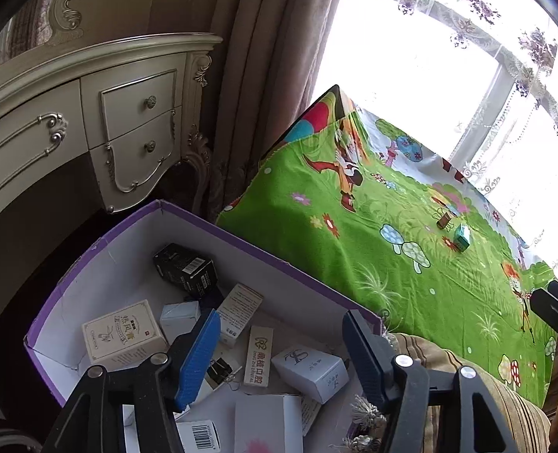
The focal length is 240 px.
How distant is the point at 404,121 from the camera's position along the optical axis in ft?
2.162

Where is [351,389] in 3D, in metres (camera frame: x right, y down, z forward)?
(0.073, 0.161, 0.187)

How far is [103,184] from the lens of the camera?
1.297 feet

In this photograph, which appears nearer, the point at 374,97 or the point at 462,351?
the point at 462,351

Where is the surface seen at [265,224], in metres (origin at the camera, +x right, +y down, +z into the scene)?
(-0.015, -0.003, 0.269)

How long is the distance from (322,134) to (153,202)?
0.945 feet

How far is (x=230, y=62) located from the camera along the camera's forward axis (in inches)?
19.68

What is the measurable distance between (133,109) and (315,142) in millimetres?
365

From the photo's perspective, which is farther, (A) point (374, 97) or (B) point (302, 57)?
(A) point (374, 97)

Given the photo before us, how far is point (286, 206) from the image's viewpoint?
0.896 feet

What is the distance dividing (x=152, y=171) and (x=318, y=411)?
0.598m

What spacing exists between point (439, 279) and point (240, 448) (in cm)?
35.7

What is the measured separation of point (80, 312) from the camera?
0.190m

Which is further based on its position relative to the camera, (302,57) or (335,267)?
(302,57)

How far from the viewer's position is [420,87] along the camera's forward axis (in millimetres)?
553

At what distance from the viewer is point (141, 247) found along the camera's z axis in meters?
0.271

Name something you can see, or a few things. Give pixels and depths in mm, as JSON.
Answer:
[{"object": "narrow cream carton", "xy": [259, 355], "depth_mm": 260}, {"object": "white carton", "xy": [201, 438], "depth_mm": 157}, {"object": "purple box", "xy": [192, 223], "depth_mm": 264}, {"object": "green cartoon sheet", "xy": [323, 253], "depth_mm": 258}]

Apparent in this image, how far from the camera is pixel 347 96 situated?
503 mm
